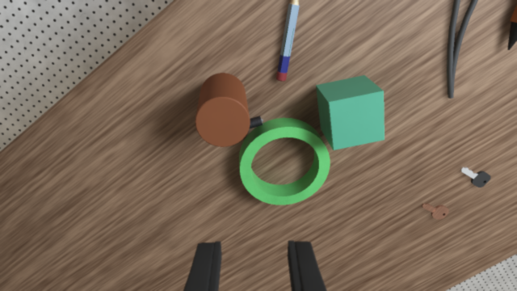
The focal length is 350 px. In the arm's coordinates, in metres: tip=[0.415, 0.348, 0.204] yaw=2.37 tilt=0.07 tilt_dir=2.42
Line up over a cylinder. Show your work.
Cylinder: pixel (222, 111)
Going straight down, the gripper lands at: (236, 68)
Gap right in the image ≈ -0.014 m
Gap up in the image ≈ -0.016 m
Image right, in the arm's axes = (cos(yaw), sin(yaw)) = (cos(2.37), sin(2.37)) = (-0.717, 0.697)
Image up, in the arm's axes = (-sin(yaw), cos(yaw)) = (-0.697, -0.717)
Move = gap right × image right + gap up × image up = -0.014 × (-0.717, 0.697) + (-0.016) × (-0.697, -0.717) = (0.021, 0.002) m
New position = tip + move = (0.415, 0.348) + (0.021, 0.002) = (0.436, 0.350) m
Length of the move = √(0.021² + 0.002²) = 0.021 m
Already lined up (within 0.02 m)? 0.021 ≥ 0.02, so no
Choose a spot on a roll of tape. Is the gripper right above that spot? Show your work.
Roll of tape: pixel (292, 188)
Going straight down, the gripper lands at: (236, 68)
Gap right in the image ≈ 0.062 m
Gap up in the image ≈ -0.142 m
Image right, in the arm's axes = (cos(yaw), sin(yaw)) = (cos(2.37), sin(2.37)) = (-0.717, 0.697)
Image up, in the arm's axes = (-sin(yaw), cos(yaw)) = (-0.697, -0.717)
Move = gap right × image right + gap up × image up = 0.062 × (-0.717, 0.697) + (-0.142) × (-0.697, -0.717) = (0.055, 0.145) m
New position = tip + move = (0.415, 0.348) + (0.055, 0.145) = (0.470, 0.493) m
Length of the move = √(0.055² + 0.145²) = 0.155 m
Lined up (within 0.02 m)? 0.155 ≥ 0.02, so no
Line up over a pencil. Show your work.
Pencil: pixel (287, 40)
Going straight down, the gripper lands at: (236, 68)
Gap right in the image ≈ 0.051 m
Gap up in the image ≈ 0.030 m
Image right, in the arm's axes = (cos(yaw), sin(yaw)) = (cos(2.37), sin(2.37)) = (-0.717, 0.697)
Image up, in the arm's axes = (-sin(yaw), cos(yaw)) = (-0.697, -0.717)
Move = gap right × image right + gap up × image up = 0.051 × (-0.717, 0.697) + 0.030 × (-0.697, -0.717) = (-0.057, 0.014) m
New position = tip + move = (0.415, 0.348) + (-0.057, 0.014) = (0.358, 0.362) m
Length of the move = √((-0.057)² + 0.014²) = 0.059 m
Already lined up (within 0.02 m)? 0.059 ≥ 0.02, so no
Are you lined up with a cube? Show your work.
Cube: pixel (350, 111)
Going straight down, the gripper lands at: (236, 68)
Gap right in the image ≈ 0.106 m
Gap up in the image ≈ -0.029 m
Image right, in the arm's axes = (cos(yaw), sin(yaw)) = (cos(2.37), sin(2.37)) = (-0.717, 0.697)
Image up, in the arm's axes = (-sin(yaw), cos(yaw)) = (-0.697, -0.717)
Move = gap right × image right + gap up × image up = 0.106 × (-0.717, 0.697) + (-0.029) × (-0.697, -0.717) = (-0.056, 0.095) m
New position = tip + move = (0.415, 0.348) + (-0.056, 0.095) = (0.359, 0.443) m
Length of the move = √((-0.056)² + 0.095²) = 0.110 m
Lined up (within 0.02 m)? 0.110 ≥ 0.02, so no
